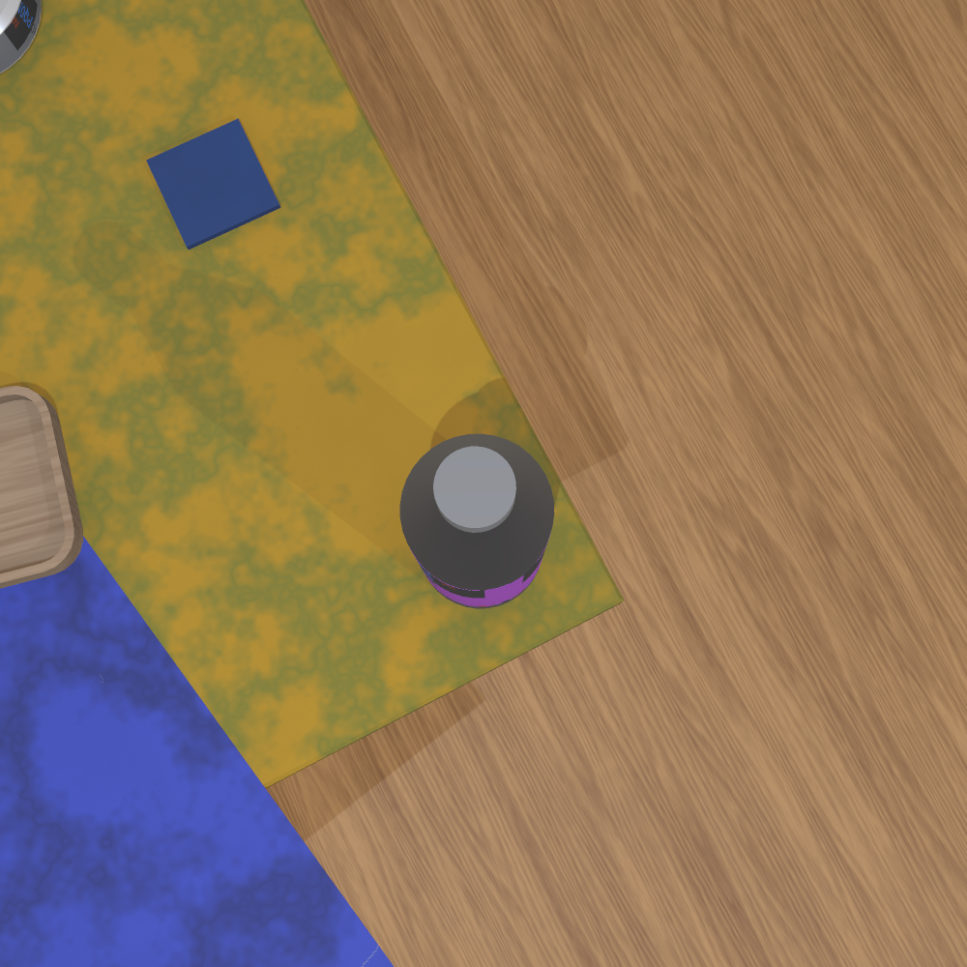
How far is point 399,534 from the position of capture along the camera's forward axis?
0.658 metres

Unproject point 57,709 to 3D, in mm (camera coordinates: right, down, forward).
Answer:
(-211, 112, 645)

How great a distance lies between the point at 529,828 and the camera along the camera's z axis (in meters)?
1.406

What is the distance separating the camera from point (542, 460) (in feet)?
2.176

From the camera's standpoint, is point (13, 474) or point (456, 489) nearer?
point (456, 489)

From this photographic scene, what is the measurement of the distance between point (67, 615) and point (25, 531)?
48 mm

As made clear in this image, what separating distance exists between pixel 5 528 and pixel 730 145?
1105mm

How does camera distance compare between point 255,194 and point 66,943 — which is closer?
point 66,943

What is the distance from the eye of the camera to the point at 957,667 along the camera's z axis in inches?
56.29

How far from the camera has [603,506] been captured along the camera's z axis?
1.462 m

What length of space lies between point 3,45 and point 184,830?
413mm

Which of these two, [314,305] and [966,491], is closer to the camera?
[314,305]

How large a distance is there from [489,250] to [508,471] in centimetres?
107.4

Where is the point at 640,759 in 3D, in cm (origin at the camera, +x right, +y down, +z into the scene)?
(17.1, 30.0, 141.7)

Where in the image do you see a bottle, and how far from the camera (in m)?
(478, 518), 0.469 m

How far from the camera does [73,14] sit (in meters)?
0.706

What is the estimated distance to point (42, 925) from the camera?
62.9 cm

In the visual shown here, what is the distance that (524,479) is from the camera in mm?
508
